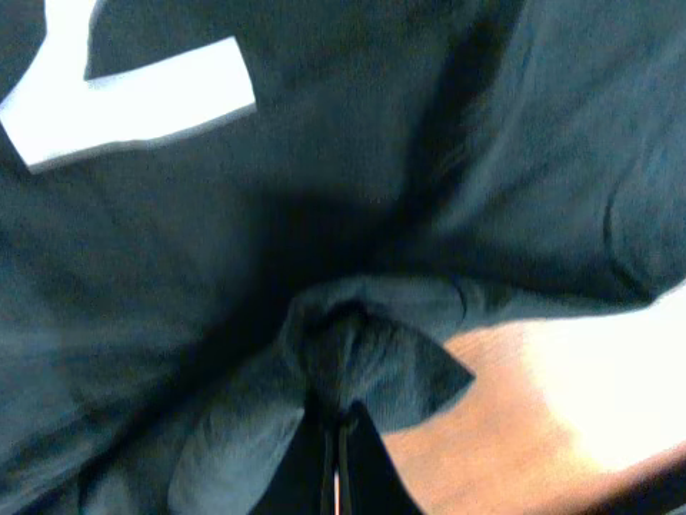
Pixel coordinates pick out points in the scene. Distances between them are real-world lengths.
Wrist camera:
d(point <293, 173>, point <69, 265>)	88 mm
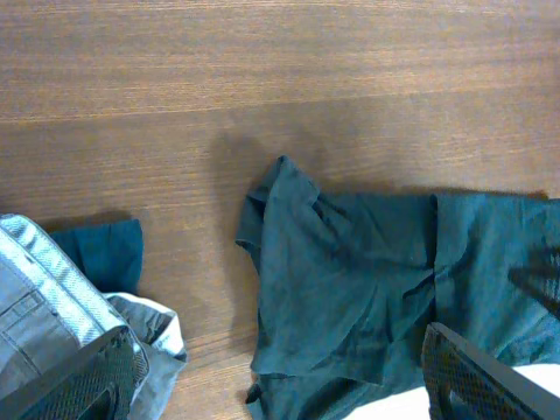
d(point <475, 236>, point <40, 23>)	543 mm
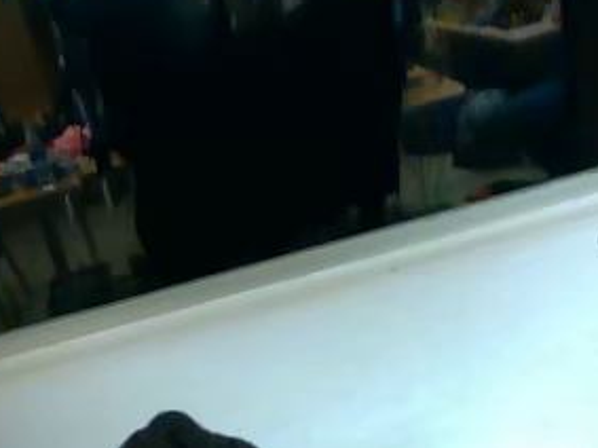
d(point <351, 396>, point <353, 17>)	412 mm
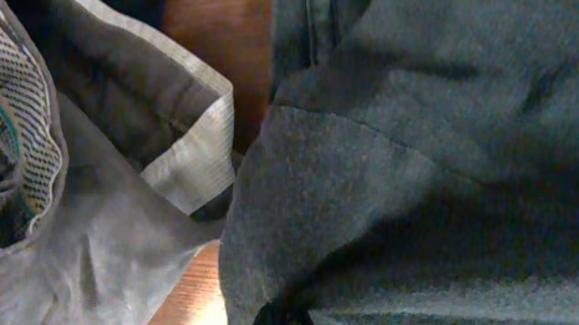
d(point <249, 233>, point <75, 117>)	61 mm
